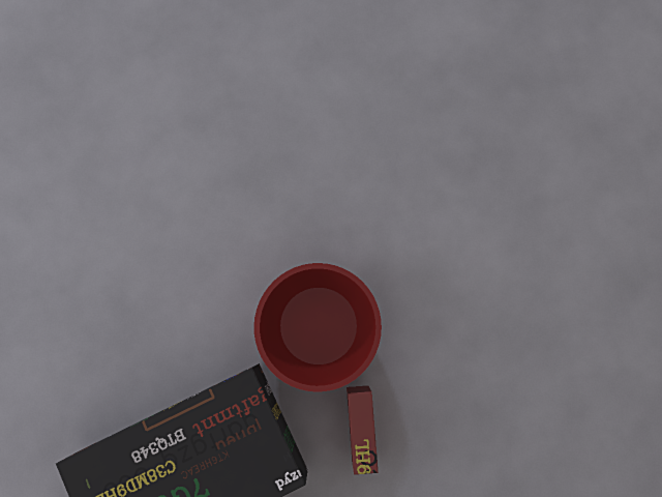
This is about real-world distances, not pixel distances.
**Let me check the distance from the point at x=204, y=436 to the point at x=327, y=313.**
12.2 centimetres

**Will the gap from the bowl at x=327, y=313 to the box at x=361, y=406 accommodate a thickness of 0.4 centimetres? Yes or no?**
Yes

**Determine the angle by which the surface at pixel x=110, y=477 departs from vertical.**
90 degrees

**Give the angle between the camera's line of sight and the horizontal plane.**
83 degrees

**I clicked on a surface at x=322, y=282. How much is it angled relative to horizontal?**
59 degrees

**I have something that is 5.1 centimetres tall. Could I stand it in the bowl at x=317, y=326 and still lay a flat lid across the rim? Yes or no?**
No

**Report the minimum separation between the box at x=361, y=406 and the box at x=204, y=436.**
3.3 centimetres

